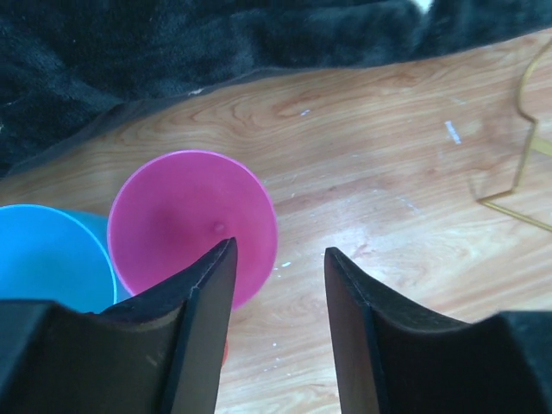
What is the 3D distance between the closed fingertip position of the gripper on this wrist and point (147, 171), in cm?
7.6

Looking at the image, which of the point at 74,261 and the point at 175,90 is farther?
the point at 74,261

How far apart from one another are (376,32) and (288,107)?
0.466ft

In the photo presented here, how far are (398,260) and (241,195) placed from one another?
21.8 cm

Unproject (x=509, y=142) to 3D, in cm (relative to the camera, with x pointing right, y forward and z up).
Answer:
(24.2, 35.3, 7.1)

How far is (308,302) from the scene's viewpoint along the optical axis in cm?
33.1

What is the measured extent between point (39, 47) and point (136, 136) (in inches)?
6.21

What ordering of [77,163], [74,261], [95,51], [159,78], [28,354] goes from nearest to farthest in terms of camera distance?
[28,354]
[95,51]
[159,78]
[74,261]
[77,163]

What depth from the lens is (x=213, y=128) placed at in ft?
1.088

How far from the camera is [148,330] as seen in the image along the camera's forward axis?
5.4 cm

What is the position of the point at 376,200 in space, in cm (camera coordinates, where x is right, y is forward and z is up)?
(9.6, 34.0, 1.0)

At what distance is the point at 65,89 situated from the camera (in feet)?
0.635

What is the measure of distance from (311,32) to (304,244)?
0.193 metres

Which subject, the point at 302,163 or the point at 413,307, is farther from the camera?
the point at 302,163

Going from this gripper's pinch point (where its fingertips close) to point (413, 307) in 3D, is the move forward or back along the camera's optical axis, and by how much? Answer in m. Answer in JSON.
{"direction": "back", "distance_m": 0.068}

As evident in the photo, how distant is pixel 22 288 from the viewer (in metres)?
0.200

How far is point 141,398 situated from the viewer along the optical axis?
0.061 metres

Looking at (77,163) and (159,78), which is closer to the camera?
(159,78)

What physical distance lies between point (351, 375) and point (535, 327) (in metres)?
0.068

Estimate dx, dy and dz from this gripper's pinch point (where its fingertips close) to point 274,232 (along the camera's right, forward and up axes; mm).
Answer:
(-3, 19, 7)

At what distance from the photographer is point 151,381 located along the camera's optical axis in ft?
0.202

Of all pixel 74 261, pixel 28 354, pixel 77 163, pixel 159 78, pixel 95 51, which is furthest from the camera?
pixel 77 163

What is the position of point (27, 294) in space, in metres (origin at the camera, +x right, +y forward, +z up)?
(-0.155, 0.202, -0.051)

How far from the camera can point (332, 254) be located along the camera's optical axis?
0.427 feet

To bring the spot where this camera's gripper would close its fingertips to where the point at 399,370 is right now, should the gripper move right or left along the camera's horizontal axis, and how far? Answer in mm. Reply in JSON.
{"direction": "right", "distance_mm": 21}

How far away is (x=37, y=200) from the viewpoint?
31.8 centimetres

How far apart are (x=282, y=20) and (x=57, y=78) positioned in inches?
5.21
